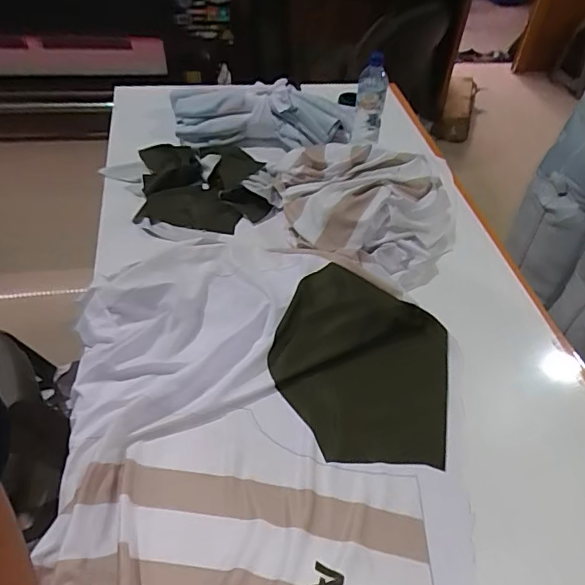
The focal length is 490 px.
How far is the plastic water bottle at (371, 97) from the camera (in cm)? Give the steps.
Edges: (377, 52), (364, 143)
Actual span ≈ 20.8 cm
Apparent span = √((377 − 364)² + (143 − 52)²) = 92 px
Distance from the camera = focal length × actual span ÷ apparent span = 490 × 20.8 ÷ 92 = 110.8 cm
